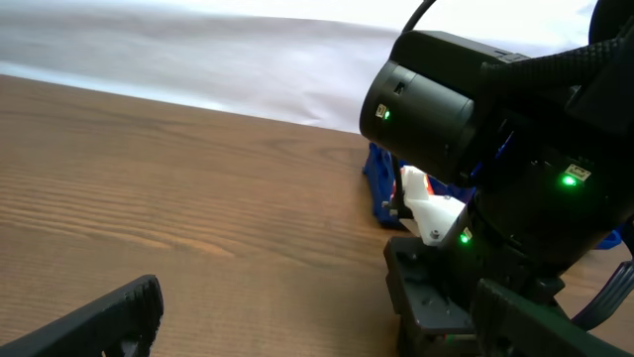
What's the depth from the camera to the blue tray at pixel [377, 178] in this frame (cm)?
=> Maybe 42.1 cm.
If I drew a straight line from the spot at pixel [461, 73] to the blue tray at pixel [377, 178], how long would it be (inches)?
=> About 11.0 in.
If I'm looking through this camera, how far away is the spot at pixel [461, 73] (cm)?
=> Somewhere near 14.6 cm.
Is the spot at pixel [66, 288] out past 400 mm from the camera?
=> no
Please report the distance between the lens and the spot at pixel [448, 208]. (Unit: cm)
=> 23.5 cm.
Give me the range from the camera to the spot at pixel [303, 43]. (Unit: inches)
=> The spot at pixel [303, 43] sits about 21.3 in away.
